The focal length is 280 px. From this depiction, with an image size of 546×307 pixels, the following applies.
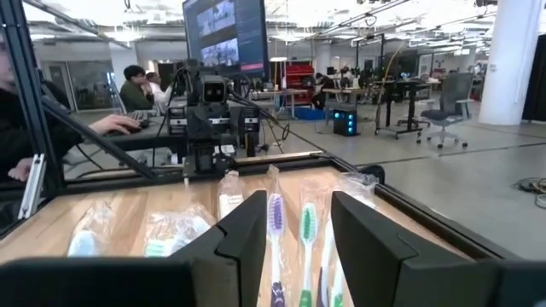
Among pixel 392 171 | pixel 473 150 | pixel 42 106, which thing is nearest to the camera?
pixel 42 106

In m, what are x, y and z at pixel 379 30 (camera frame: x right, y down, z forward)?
(2.131, -2.492, 5.533)

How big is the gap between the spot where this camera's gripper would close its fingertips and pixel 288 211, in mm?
465

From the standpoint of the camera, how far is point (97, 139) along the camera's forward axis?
660mm

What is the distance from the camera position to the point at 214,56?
1294 millimetres

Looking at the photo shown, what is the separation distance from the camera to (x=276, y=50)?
5.610 metres

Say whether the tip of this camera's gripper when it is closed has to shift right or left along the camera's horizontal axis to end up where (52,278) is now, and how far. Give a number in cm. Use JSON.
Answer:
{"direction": "left", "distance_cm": 3.9}

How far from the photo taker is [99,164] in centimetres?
84.0

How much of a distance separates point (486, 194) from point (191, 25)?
2.934 m

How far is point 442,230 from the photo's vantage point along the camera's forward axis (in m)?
0.453

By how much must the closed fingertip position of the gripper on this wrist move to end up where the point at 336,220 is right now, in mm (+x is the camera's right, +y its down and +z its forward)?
(12, 4, -13)

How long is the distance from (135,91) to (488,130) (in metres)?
5.884

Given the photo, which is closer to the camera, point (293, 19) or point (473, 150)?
point (473, 150)

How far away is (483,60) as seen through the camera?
5385 millimetres

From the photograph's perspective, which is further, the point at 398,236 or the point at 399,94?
the point at 399,94

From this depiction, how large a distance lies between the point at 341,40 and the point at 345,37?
0.309 ft

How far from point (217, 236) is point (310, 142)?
4.679 metres

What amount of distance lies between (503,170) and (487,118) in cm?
256.0

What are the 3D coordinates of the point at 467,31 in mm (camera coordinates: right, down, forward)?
(3714, -2344, 5258)

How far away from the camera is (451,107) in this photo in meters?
4.021

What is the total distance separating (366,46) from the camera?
221.69 inches

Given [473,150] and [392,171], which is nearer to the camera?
[392,171]

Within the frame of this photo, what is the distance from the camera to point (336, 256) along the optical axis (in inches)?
7.66

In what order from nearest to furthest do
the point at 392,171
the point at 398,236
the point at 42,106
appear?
the point at 398,236
the point at 42,106
the point at 392,171

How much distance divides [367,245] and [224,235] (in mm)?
37

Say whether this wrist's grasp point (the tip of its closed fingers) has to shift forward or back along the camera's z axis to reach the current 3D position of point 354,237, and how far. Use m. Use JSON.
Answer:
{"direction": "back", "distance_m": 0.028}

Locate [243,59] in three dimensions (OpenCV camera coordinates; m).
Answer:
(-0.119, -0.386, 1.122)
